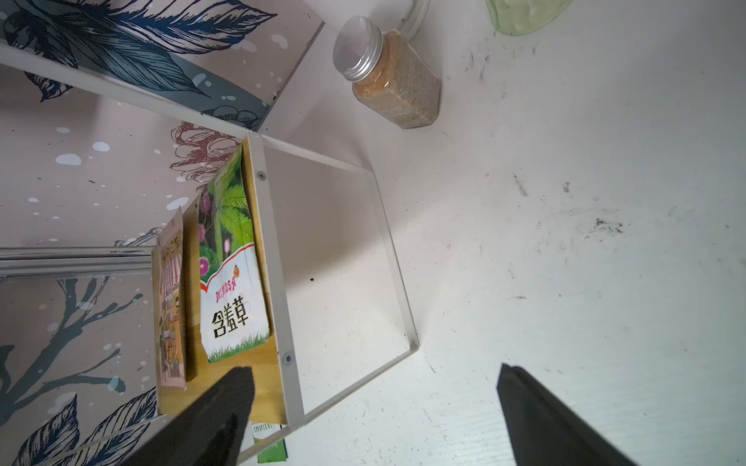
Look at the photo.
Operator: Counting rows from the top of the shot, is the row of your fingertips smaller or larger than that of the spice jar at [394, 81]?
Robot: larger
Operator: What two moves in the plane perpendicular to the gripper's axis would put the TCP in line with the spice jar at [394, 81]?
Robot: 0.015 m to the right / 0.094 m up
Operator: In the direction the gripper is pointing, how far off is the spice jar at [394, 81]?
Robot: 0.187 m
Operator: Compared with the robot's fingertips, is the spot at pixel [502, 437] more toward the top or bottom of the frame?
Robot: bottom
